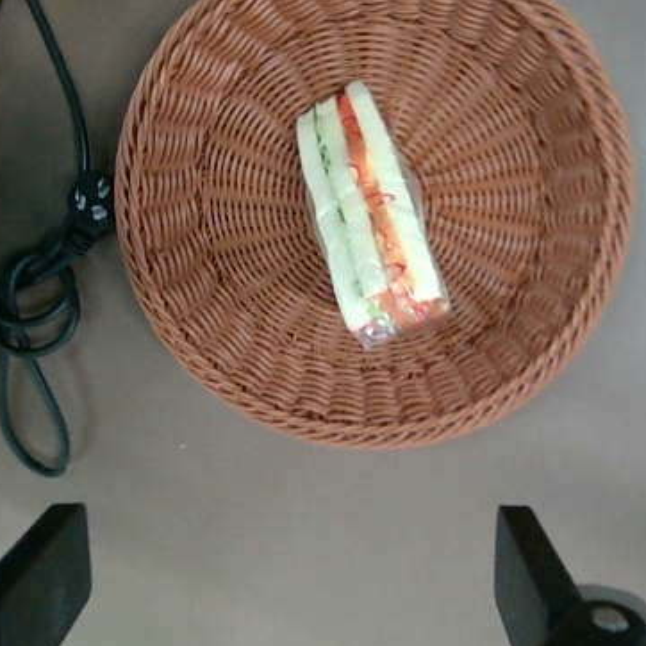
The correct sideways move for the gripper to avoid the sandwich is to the left.
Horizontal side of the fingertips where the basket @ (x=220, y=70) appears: left
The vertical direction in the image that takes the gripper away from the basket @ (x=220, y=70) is down.
